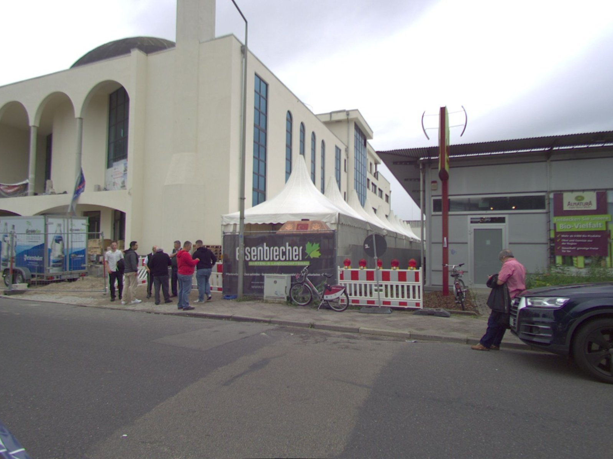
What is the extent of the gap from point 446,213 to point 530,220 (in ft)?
11.3

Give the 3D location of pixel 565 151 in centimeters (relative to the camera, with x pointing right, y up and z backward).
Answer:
(836, 246, -1277)

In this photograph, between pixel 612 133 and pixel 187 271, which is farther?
pixel 612 133

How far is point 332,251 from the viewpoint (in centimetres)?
1068

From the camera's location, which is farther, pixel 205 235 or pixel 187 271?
pixel 205 235

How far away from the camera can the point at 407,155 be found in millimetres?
14010

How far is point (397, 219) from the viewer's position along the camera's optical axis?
46.2m

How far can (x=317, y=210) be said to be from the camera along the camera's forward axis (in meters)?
14.9

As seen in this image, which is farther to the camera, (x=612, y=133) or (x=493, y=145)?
(x=493, y=145)

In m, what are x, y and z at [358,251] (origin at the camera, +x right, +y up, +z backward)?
(2.09, -0.88, -15.56)

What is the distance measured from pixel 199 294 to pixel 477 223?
9788mm

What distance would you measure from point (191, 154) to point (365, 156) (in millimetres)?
29739

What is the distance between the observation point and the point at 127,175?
19621mm

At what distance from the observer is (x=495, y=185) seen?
13694 mm

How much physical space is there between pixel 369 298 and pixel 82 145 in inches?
836

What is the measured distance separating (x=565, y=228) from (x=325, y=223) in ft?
25.7

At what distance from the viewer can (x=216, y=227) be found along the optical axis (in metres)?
18.4

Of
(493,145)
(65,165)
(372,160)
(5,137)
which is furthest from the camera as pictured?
(372,160)

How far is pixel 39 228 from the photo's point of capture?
13.4 m

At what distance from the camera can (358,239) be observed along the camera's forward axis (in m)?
17.0

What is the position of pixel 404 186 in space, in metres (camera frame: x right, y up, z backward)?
(5.13, 2.21, -20.29)

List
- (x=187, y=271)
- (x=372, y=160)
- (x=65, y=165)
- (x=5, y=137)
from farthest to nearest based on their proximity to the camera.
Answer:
(x=372, y=160)
(x=5, y=137)
(x=65, y=165)
(x=187, y=271)

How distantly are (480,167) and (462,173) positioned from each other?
0.60 metres
